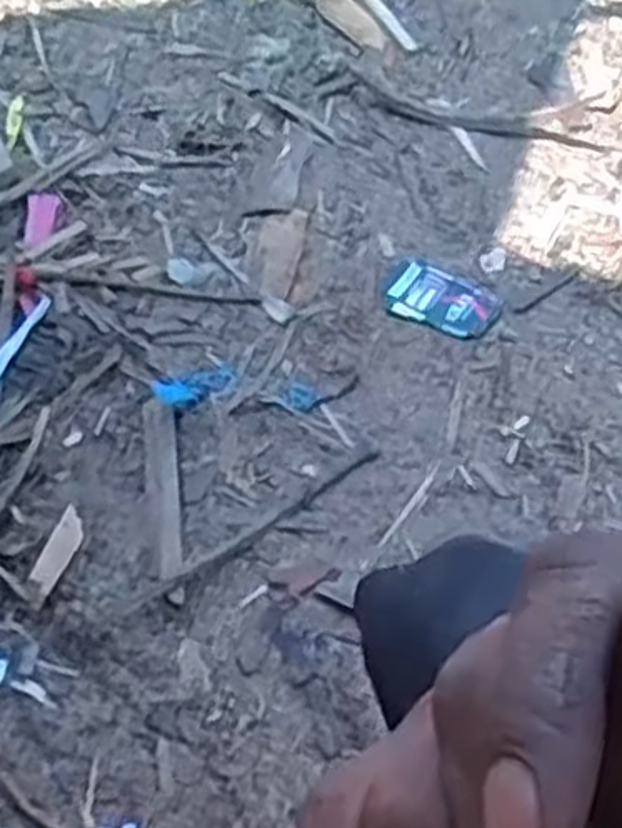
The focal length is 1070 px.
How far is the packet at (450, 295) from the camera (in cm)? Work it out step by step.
Opposite edges: (390, 278), (494, 323)
Real size ≈ 11.3 cm
Size in pixels = √((494 - 390)² + (323 - 278)²) = 113 px
Depth = focal length · real size / size in pixels = 1070 · 11.3 / 113 = 107.0 cm
